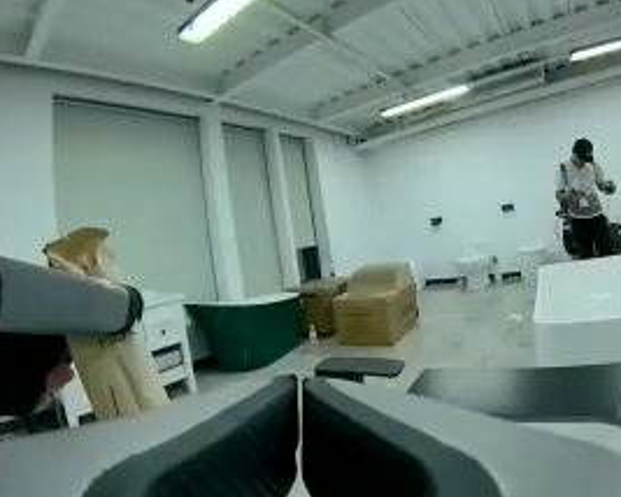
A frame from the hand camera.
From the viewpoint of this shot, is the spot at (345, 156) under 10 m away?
Yes
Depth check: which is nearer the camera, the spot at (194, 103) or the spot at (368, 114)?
spot at (194, 103)
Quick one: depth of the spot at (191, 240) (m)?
3.86
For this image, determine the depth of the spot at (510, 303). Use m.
4.06
